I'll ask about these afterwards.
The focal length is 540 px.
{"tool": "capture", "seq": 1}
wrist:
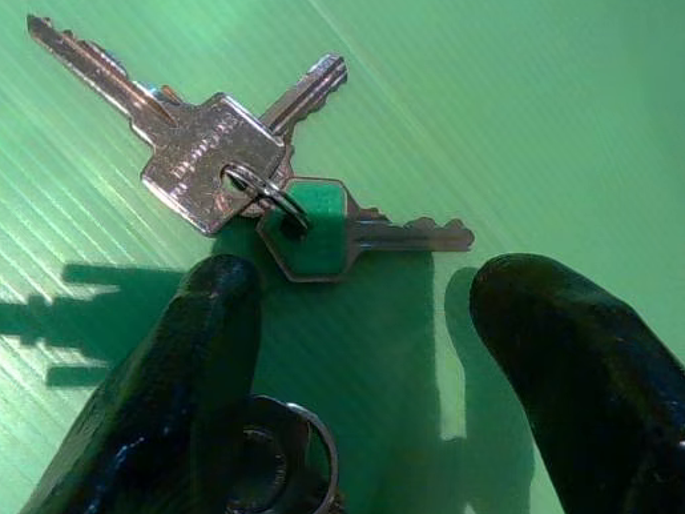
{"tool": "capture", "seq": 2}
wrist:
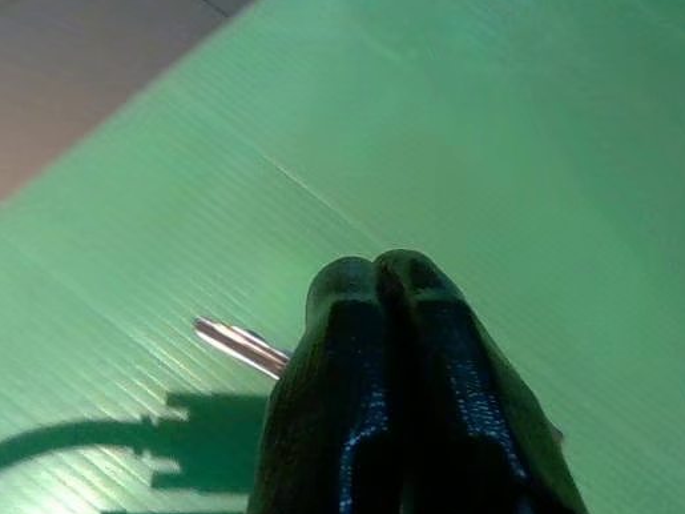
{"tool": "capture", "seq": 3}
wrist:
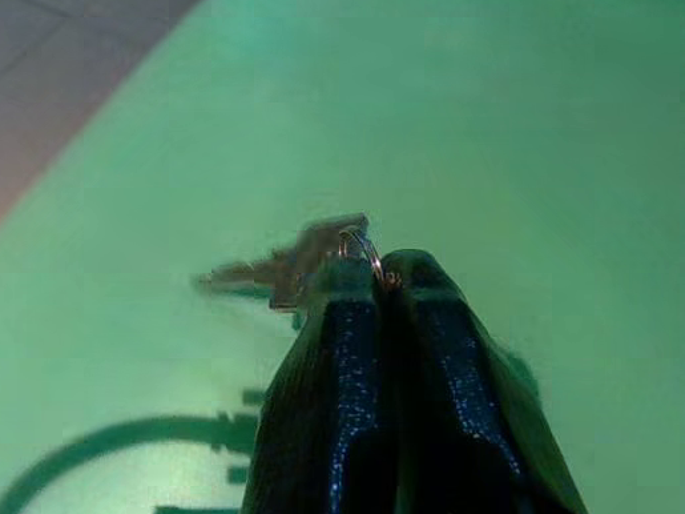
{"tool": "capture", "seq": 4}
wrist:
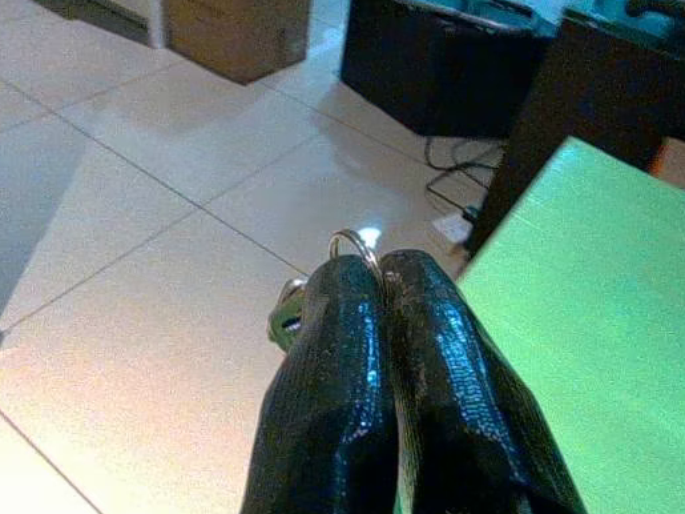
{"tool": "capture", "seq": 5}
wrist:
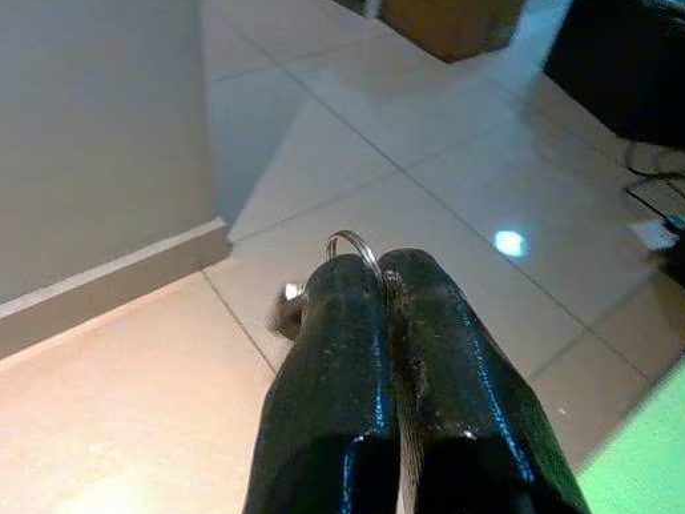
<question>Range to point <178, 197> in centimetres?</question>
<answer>roughly 87.2 cm</answer>
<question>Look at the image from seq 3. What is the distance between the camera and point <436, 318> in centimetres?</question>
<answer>roughly 7.3 cm</answer>
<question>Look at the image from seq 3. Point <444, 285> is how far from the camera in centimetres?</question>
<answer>roughly 8.5 cm</answer>
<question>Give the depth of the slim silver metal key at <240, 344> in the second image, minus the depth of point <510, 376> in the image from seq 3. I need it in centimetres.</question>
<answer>6.4 cm</answer>
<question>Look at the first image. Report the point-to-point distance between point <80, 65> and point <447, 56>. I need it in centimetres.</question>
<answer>roughly 9.1 cm</answer>
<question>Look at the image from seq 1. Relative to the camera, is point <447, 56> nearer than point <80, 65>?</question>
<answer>nope</answer>
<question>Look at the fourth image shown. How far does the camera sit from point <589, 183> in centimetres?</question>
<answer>roughly 45.2 cm</answer>
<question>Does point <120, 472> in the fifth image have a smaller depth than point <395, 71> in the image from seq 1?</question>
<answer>nope</answer>
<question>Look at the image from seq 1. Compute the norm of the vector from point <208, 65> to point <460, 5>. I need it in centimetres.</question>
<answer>roughly 7.5 cm</answer>
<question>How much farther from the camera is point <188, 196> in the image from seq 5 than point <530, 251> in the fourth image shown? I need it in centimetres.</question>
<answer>50.4 cm</answer>
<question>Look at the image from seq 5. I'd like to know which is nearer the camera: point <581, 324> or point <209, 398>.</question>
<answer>point <209, 398></answer>
